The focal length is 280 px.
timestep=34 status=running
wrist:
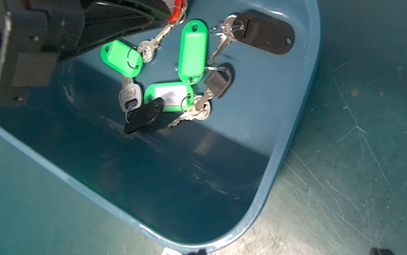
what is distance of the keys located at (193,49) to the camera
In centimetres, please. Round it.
23

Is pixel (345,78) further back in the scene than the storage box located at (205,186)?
No

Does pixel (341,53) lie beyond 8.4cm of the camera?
Yes

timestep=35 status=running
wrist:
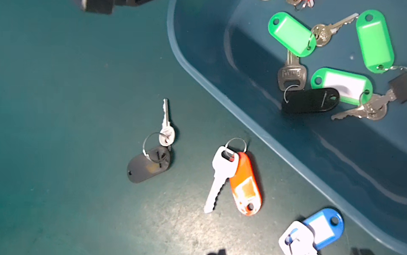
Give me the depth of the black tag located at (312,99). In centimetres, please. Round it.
21

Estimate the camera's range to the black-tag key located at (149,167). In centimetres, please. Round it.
29

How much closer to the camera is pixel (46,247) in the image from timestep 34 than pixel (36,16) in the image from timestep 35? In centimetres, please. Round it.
7

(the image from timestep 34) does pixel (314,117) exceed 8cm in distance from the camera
Yes

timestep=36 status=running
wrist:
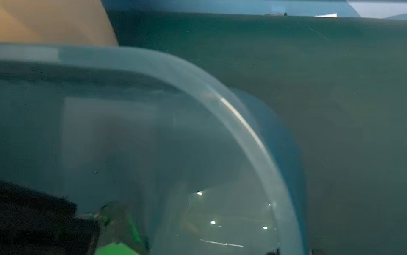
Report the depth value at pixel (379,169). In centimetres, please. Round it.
19

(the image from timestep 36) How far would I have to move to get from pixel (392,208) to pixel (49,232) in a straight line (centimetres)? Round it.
18

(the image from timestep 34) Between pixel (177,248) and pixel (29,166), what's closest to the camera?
pixel (177,248)

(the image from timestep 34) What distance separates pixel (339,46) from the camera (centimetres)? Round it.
18

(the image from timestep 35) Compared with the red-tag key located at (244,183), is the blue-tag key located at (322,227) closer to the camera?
Yes

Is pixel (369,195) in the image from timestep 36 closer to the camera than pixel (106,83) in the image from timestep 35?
Yes

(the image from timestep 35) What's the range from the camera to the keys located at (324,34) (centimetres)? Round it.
22

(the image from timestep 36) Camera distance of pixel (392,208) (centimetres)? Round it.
17

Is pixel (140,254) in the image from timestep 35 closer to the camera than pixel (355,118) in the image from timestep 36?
No

